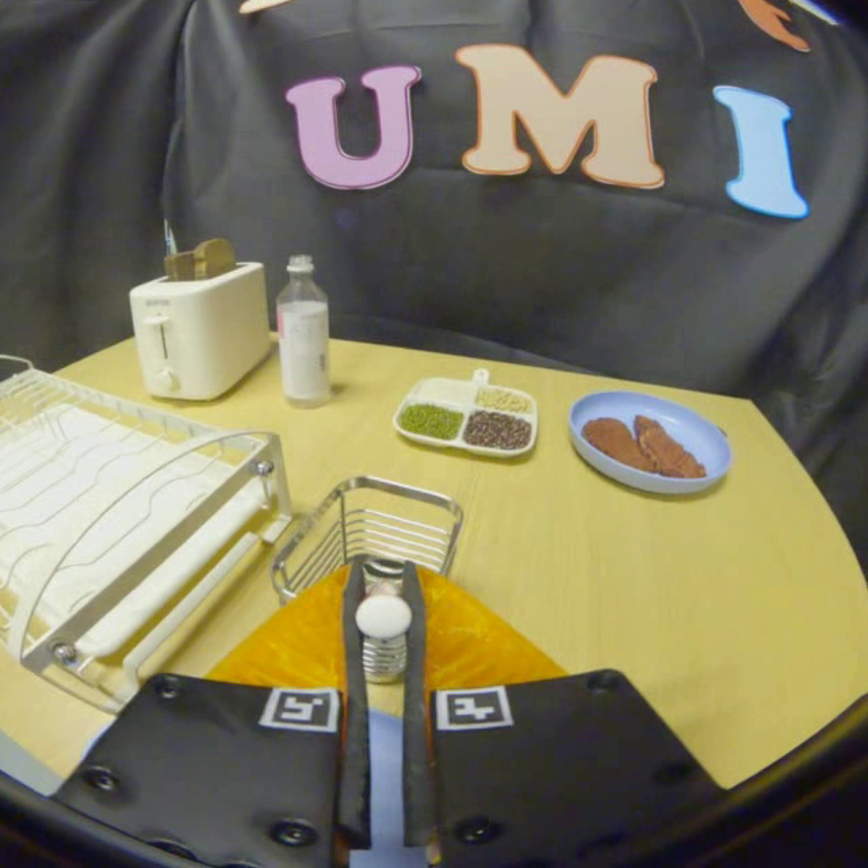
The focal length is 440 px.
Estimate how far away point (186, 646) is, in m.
0.231
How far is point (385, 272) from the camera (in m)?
0.821
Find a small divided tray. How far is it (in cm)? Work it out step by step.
Position in the image: (473, 396)
Edges: (405, 398), (537, 422)
Span in the image = √((537 − 405)² + (422 − 398)²) = 134 px
Physical span ≈ 16.0 cm
Distance from the camera = focal length × physical span ÷ span in the image = 440 × 16.0 ÷ 134 = 52.5 cm
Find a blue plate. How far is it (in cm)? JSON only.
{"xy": [618, 405], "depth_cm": 50.4}
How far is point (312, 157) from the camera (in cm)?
76.1
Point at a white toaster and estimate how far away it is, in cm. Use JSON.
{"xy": [202, 328], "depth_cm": 50.3}
